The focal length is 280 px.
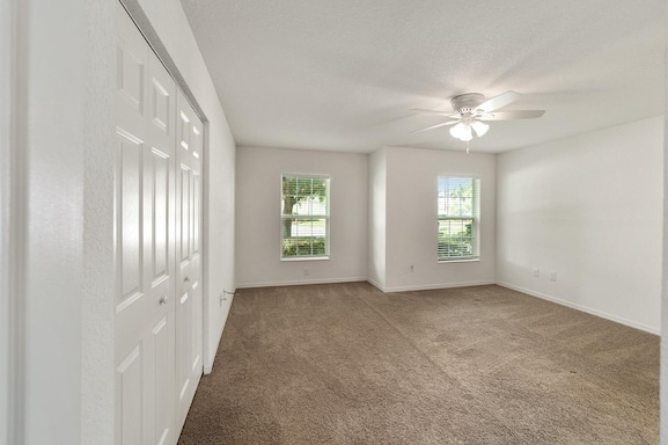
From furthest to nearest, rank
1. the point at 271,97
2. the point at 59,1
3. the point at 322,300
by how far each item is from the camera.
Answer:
1. the point at 322,300
2. the point at 271,97
3. the point at 59,1

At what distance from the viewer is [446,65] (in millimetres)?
2023

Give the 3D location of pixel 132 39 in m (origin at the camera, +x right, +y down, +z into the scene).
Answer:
(-0.74, -0.68, 1.04)

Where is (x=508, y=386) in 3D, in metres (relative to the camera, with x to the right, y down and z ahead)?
(1.33, 1.24, 2.12)

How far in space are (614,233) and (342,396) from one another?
3.93m

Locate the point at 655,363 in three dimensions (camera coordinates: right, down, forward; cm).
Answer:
(292, 127, 247)

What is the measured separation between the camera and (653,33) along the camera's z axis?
158 cm

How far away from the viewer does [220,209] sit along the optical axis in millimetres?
2866

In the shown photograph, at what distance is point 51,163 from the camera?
47 cm

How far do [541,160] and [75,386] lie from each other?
5465mm

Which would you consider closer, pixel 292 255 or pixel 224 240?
pixel 224 240

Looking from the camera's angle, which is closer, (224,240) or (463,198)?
(224,240)

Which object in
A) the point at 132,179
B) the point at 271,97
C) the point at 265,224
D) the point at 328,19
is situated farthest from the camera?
the point at 265,224

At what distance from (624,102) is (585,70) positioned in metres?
1.11

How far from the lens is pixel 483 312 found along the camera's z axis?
3709 mm

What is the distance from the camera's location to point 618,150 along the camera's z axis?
3334mm

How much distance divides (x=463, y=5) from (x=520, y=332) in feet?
10.5

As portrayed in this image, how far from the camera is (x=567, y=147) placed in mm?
3893

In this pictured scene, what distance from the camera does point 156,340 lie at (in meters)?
1.32

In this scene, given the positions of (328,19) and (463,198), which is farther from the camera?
(463,198)

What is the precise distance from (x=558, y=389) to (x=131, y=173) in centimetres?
298

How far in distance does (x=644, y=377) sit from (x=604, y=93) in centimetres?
244

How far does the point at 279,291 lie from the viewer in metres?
4.62
